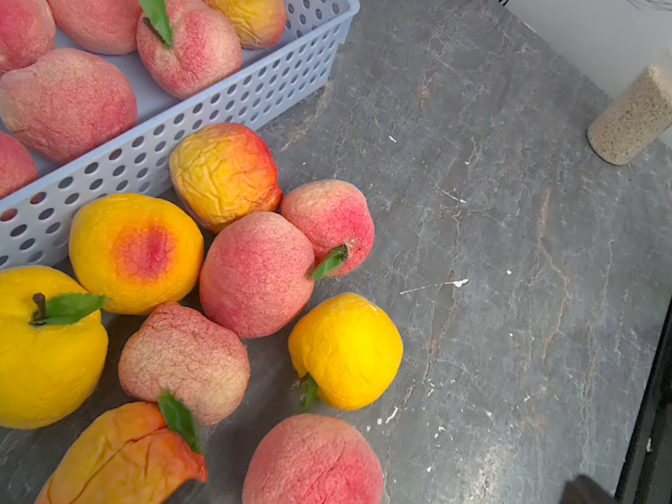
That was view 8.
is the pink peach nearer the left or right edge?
left
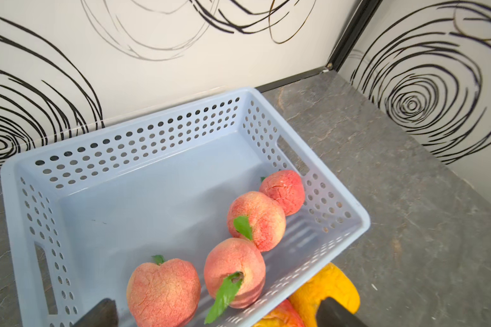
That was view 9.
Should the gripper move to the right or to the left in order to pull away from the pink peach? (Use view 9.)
right
